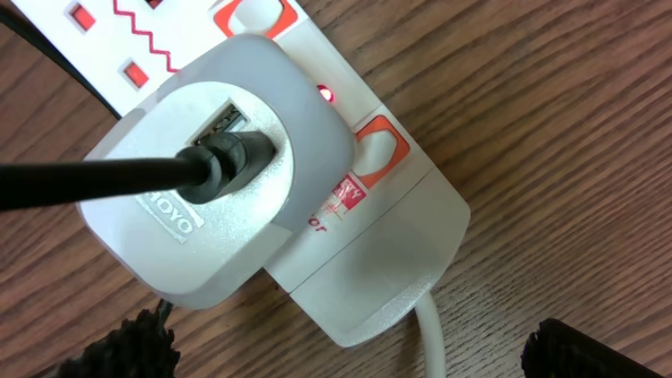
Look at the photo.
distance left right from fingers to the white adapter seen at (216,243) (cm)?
Left 3 centimeters

